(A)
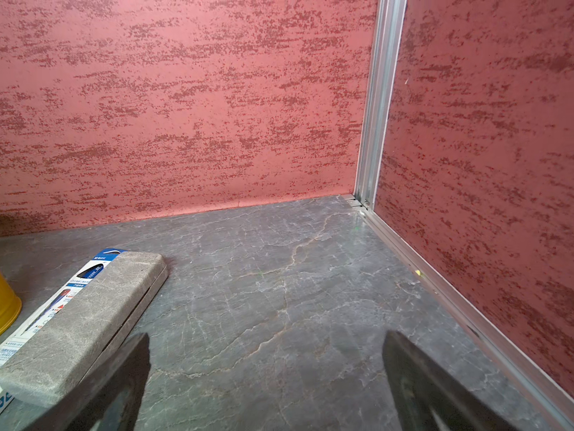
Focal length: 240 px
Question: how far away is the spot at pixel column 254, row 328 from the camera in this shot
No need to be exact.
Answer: The spot at pixel column 254, row 328 sits about 256 mm away.

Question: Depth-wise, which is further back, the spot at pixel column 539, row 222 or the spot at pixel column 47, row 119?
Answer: The farther one is the spot at pixel column 47, row 119.

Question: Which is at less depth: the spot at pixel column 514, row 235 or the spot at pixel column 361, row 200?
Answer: The spot at pixel column 514, row 235 is closer to the camera.

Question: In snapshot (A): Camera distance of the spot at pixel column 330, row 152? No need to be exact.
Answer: It's roughly 510 mm from the lens.

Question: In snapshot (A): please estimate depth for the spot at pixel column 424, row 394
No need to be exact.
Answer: Estimated at 79 mm.

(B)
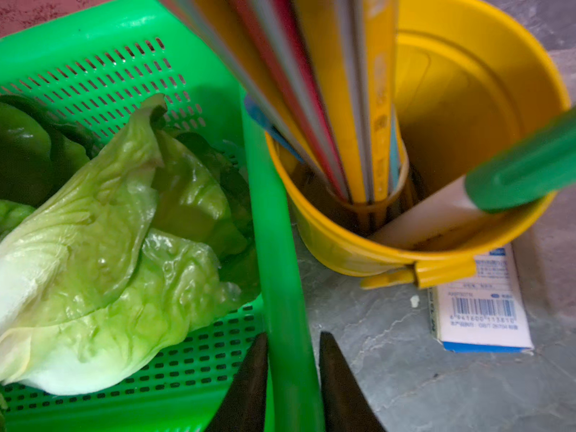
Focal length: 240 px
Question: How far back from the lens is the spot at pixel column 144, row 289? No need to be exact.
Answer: Estimated at 121 mm.

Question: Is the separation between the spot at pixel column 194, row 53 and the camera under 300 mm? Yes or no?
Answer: Yes.

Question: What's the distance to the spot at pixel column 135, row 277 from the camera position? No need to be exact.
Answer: Close to 120 mm.

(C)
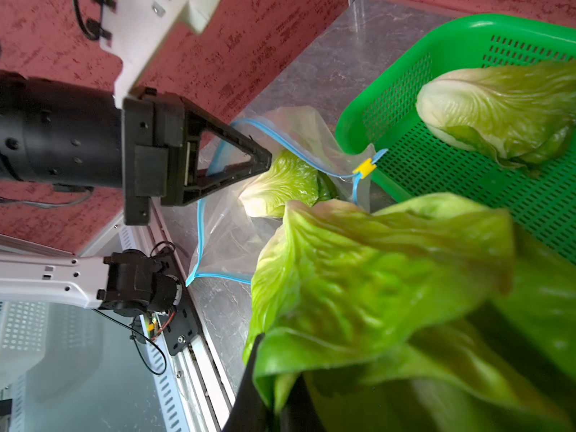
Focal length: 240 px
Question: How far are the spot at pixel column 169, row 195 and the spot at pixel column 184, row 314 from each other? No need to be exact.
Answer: Looks like 356 mm.

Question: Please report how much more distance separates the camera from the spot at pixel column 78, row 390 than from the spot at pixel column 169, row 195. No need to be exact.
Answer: Around 304 mm deeper.

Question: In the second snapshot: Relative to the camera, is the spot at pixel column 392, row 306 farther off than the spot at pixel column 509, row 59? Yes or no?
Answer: Yes.

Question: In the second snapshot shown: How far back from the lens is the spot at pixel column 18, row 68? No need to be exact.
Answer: It's 143 mm away.

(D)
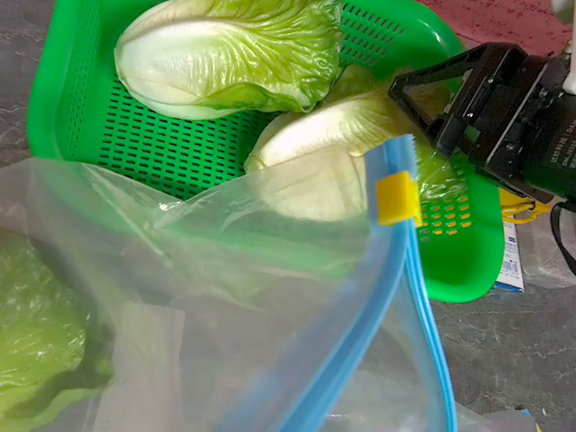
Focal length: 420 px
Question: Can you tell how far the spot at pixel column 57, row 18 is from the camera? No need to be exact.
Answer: Roughly 250 mm.

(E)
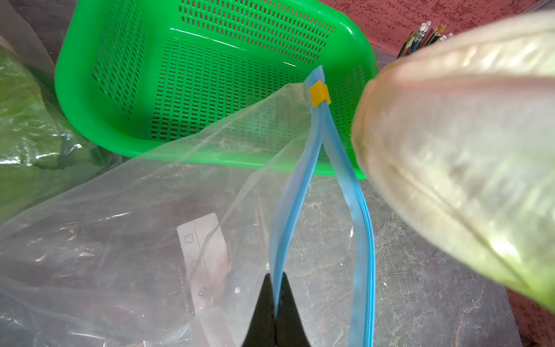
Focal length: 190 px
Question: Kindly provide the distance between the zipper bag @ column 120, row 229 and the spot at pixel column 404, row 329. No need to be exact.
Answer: 452 mm

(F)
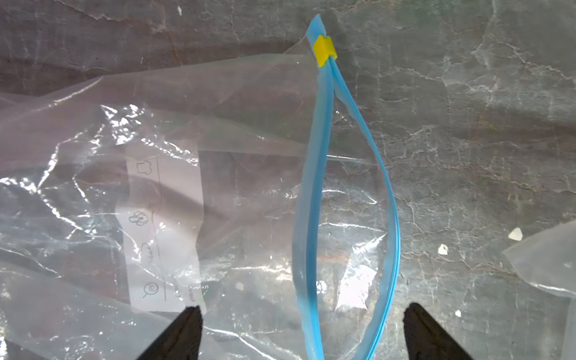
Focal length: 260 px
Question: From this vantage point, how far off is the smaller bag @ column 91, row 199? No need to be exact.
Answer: It's 193 mm away.

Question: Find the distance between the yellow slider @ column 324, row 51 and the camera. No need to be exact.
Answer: About 151 mm from the camera.

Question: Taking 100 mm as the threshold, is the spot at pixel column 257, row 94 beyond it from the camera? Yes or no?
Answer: Yes.

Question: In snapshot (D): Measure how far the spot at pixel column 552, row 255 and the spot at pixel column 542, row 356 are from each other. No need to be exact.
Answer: The distance is about 103 mm.

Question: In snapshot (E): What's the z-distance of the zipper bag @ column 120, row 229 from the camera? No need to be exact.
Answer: It's about 221 mm away.

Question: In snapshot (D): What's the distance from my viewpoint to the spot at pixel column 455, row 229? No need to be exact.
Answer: I'd estimate 415 mm.

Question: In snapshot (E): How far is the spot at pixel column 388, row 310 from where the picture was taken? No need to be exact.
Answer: Roughly 329 mm from the viewpoint.

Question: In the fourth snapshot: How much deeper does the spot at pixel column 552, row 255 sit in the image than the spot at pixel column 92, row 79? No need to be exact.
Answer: About 201 mm.

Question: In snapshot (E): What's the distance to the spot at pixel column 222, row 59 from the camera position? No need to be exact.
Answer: Maybe 323 mm.

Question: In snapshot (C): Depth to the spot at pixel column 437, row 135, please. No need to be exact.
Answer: It's roughly 396 mm from the lens.

